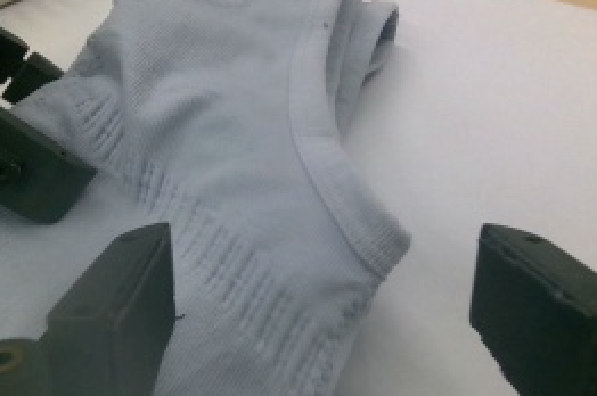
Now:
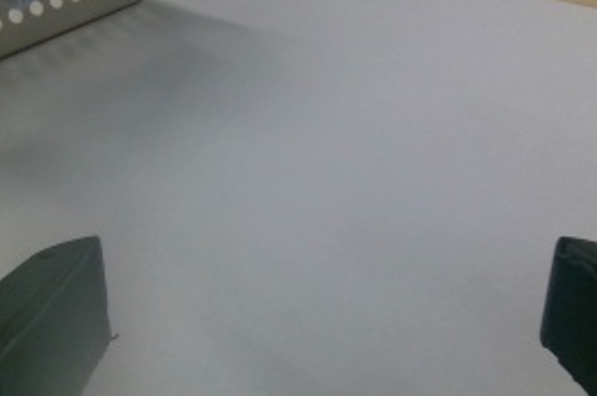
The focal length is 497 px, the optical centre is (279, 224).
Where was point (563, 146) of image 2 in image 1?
[504, 139]
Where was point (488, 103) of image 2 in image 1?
[431, 94]
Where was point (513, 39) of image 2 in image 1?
[455, 27]
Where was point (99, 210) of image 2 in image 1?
hidden
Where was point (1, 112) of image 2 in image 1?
out of view
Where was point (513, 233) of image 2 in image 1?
[455, 231]
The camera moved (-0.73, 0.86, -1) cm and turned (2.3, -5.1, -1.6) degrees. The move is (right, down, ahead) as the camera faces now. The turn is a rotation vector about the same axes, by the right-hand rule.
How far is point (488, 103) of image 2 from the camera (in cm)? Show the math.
Match in image 1: (431, 94)
Lens distortion: small
With the camera's turn undone = (431, 94) rotated by (-2.3, 5.1, 1.6) degrees = (483, 116)
Parallax in y = 116 - 103 = 13 px
Pixels from centre = 116 - 224 = -108 px
Depth = (focal length * move down - pixels from centre * move ahead) / parallax = (497 * 0.86 - (-108) * (-1)) / 13 = (427.42 - 108) / 13 = 319.42 / 13 = 24.6 cm
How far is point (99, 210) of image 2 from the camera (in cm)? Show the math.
Match in image 1: hidden, so can't triangulate
Depth ≈ 22.0 cm
